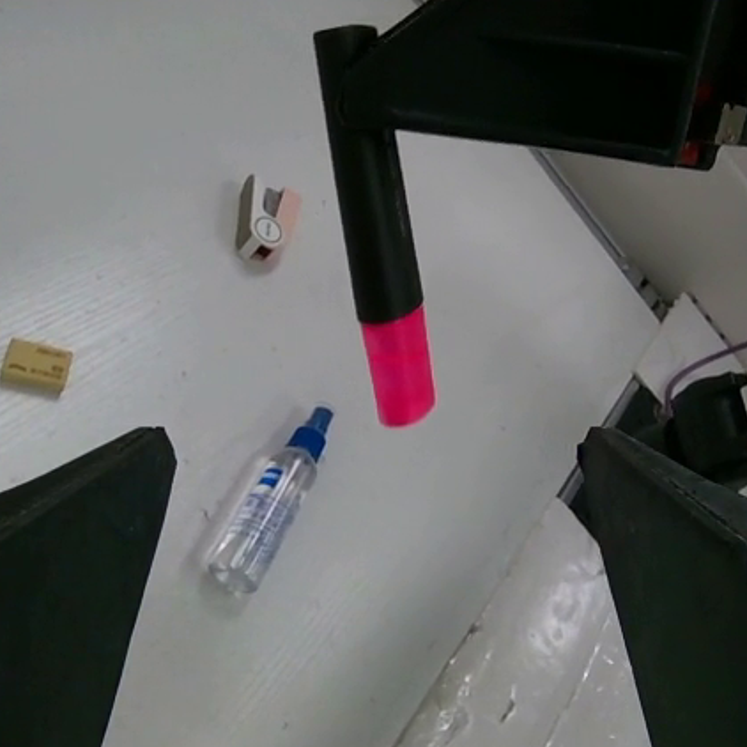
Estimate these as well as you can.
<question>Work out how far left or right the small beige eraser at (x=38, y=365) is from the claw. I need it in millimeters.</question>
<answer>left 194</answer>
